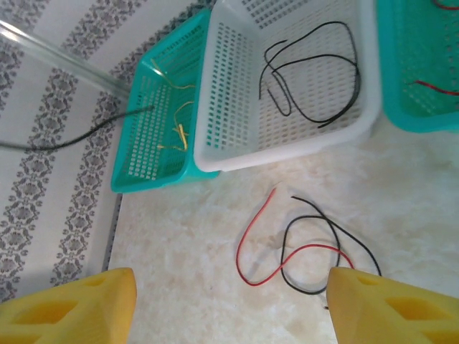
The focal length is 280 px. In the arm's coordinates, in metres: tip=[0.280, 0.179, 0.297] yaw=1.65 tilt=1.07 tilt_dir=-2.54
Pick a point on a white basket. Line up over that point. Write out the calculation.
White basket: pixel (242, 132)
Where the gripper would land: (417, 290)
Gap right in the image ≈ -0.196 m
Gap up in the image ≈ 0.259 m
Image right, in the arm's axes = (cos(yaw), sin(yaw)) = (cos(1.65), sin(1.65)) = (-0.079, 0.997)
Image up, in the arm's axes = (-sin(yaw), cos(yaw)) = (-0.997, -0.079)
Move = gap right × image right + gap up × image up = -0.196 × (-0.079, 0.997) + 0.259 × (-0.997, -0.079) = (-0.243, -0.216) m
Goal = tip + move = (0.280, 0.179) + (-0.243, -0.216) = (0.037, -0.037) m
Distance to move = √((-0.243)² + (-0.216)²) = 0.325 m
Lined up already (within 0.02 m)? 0.325 ≥ 0.02, so no
